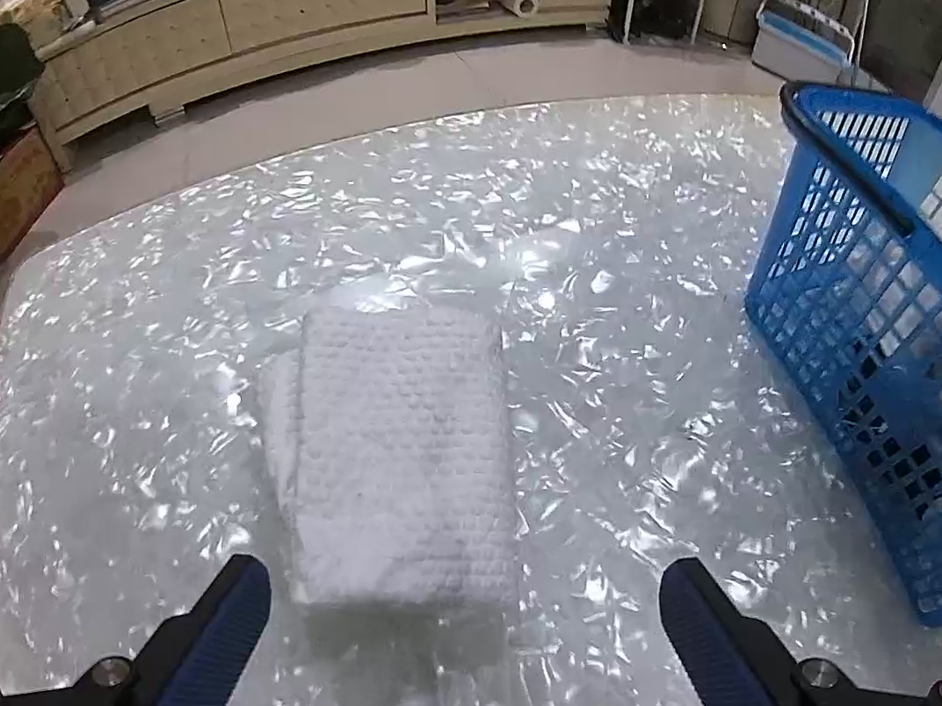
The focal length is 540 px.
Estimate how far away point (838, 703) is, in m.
0.058
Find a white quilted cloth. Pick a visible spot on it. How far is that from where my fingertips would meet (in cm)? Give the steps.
Where the fingertips would meet: at (460, 550), depth: about 13.1 cm
White quilted cloth: at (387, 434), depth: about 19.7 cm
Ahead = object depth - fingertip depth = 19.7 - 13.1 = 6.6 cm
Right of the fingertips: about -2.7 cm
Down from the fingertips: about -2.6 cm
Distance = sqrt(ahead^2 + right^2 + down^2) = sqrt(6.6^2 + (-2.7)^2 + (-2.6)^2) = 7.6 cm
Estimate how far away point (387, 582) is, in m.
0.169
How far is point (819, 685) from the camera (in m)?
0.063
